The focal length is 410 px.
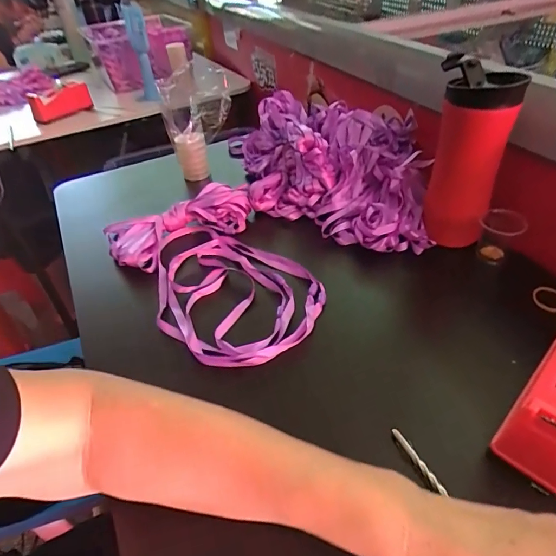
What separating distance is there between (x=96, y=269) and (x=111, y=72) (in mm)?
906

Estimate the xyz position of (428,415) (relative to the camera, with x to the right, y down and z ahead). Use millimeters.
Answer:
(219, 200, 596)

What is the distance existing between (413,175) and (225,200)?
26.2 centimetres

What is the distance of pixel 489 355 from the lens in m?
0.540

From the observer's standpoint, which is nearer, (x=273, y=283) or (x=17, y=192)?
(x=273, y=283)

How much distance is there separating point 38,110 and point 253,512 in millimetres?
1286

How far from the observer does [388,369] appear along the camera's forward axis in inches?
23.73

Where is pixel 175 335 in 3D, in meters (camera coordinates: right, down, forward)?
(-0.108, 0.060, 0.434)

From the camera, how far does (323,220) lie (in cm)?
57.3

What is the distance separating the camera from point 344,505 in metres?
0.218

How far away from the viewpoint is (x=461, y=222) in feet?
1.661

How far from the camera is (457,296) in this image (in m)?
0.524

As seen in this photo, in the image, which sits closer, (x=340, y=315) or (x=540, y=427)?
(x=540, y=427)

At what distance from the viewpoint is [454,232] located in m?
0.519

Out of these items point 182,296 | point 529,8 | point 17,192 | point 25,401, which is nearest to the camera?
point 25,401

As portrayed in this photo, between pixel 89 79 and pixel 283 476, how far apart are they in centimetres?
160.5

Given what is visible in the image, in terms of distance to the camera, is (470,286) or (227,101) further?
(227,101)

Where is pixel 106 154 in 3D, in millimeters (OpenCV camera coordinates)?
(-515, -370, 1234)

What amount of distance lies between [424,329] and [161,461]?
420mm

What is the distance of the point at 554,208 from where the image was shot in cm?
49.1

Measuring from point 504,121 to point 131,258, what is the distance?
0.453 m

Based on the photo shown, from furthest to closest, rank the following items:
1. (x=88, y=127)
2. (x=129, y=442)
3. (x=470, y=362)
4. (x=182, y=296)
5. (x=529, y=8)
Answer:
(x=88, y=127) → (x=529, y=8) → (x=470, y=362) → (x=182, y=296) → (x=129, y=442)

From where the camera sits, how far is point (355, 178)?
58.0 cm
